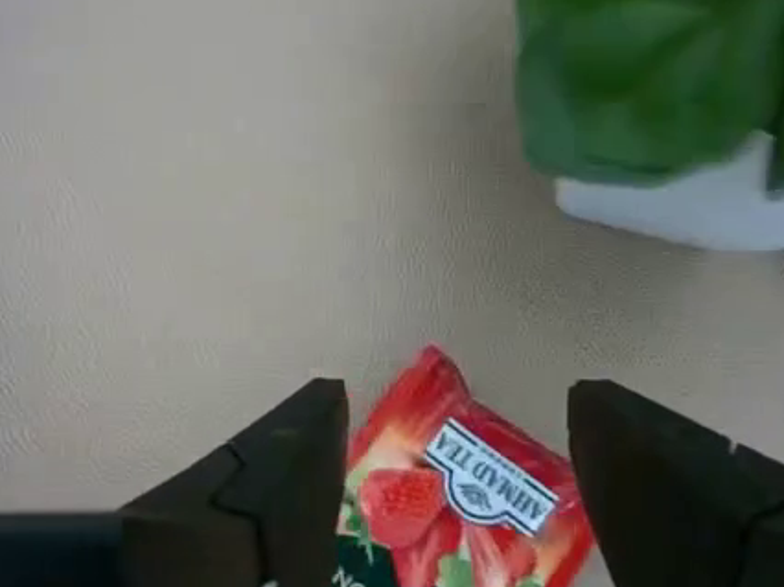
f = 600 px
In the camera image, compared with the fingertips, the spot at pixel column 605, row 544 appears lower.
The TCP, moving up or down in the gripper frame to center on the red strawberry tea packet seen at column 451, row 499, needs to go 40 millimeters down.
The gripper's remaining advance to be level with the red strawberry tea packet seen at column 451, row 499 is 19 millimeters.
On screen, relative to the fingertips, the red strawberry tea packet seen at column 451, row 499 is lower.
